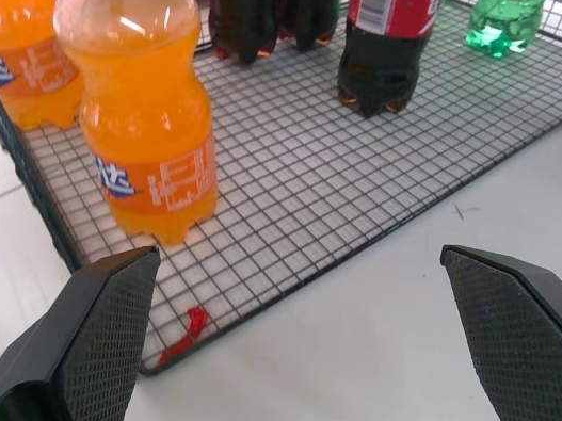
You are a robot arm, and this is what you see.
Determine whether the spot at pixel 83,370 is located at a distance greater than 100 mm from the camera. no
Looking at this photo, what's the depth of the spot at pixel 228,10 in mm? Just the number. 339
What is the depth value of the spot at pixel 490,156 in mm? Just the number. 315
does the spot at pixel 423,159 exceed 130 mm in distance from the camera yes
